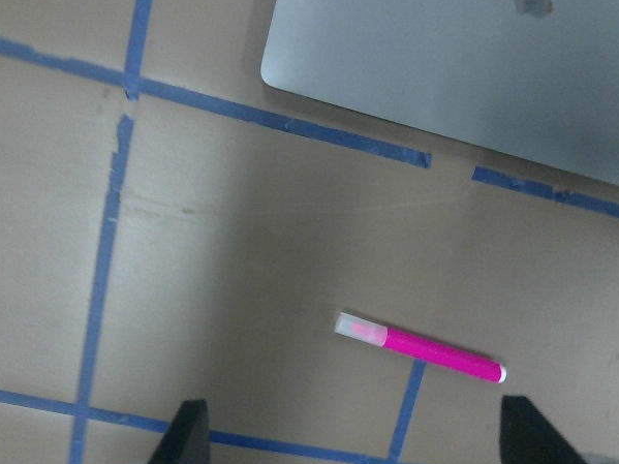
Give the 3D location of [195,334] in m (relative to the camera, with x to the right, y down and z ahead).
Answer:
(-0.084, 0.075, 0.353)

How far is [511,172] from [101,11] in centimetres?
29.4

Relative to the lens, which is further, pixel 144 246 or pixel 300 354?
pixel 300 354

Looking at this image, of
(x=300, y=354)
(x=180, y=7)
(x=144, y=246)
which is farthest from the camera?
(x=300, y=354)

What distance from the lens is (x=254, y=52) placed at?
1.037 ft

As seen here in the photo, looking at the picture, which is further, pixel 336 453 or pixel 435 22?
pixel 336 453

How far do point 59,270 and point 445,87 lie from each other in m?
0.295

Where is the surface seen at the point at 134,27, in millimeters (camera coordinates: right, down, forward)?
(-112, -131, 309)

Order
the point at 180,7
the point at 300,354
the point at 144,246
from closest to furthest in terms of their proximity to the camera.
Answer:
the point at 180,7 → the point at 144,246 → the point at 300,354

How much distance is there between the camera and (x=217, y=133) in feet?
1.068

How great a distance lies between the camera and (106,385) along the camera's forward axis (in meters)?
0.359

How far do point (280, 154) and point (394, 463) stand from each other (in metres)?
0.261

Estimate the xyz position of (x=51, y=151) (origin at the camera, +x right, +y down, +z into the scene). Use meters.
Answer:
(-0.173, -0.054, 0.323)

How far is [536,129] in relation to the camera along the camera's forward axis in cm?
32.7

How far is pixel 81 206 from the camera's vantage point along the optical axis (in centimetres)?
33.1

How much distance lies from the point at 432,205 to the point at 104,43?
244 mm

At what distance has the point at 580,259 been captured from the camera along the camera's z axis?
1.164ft

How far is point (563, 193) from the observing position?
0.344 meters

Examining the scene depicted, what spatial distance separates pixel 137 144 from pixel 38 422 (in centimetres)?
22.5

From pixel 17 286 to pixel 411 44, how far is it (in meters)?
0.319

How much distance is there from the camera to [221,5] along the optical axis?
309mm

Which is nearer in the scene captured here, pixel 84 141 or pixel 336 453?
pixel 84 141

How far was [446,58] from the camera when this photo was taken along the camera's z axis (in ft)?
1.034
